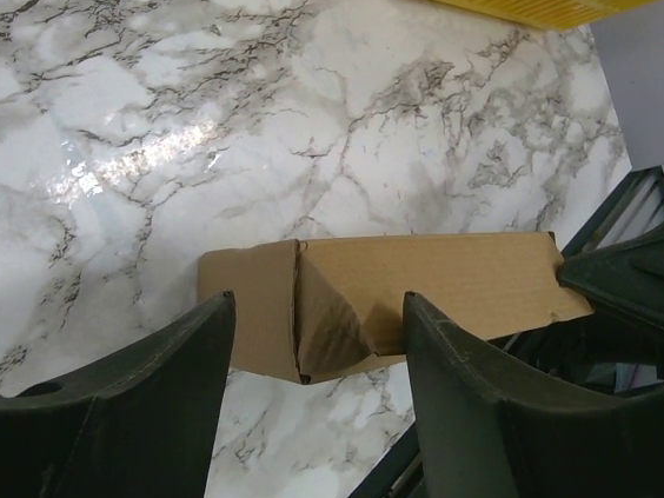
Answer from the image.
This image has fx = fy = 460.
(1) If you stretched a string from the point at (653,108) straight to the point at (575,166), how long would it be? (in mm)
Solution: 199 mm
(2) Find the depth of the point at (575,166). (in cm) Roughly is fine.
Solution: 49 cm
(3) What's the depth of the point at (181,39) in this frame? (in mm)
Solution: 238 mm
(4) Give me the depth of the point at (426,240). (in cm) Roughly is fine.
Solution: 19 cm
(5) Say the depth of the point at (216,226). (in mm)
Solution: 241 mm
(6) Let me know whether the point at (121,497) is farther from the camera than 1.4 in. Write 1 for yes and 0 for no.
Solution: 1
